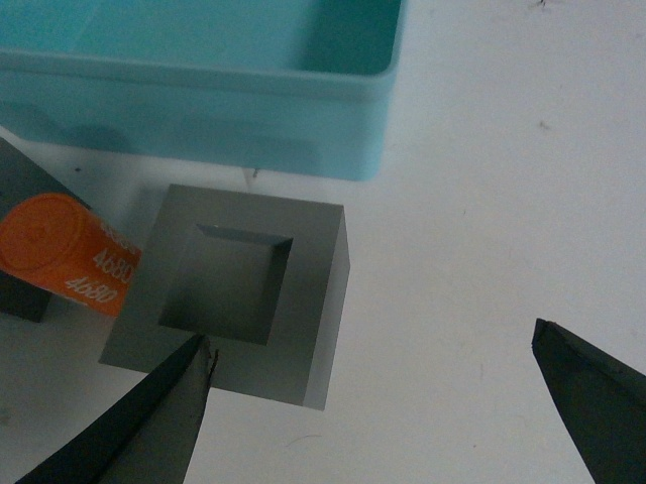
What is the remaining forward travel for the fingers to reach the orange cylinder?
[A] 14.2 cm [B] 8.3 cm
B

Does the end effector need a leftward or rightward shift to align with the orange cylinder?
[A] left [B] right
A

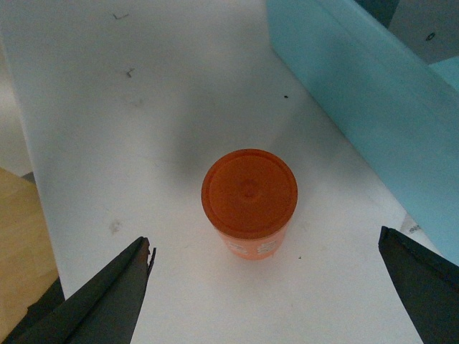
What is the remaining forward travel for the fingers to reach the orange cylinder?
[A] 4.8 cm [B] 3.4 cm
B

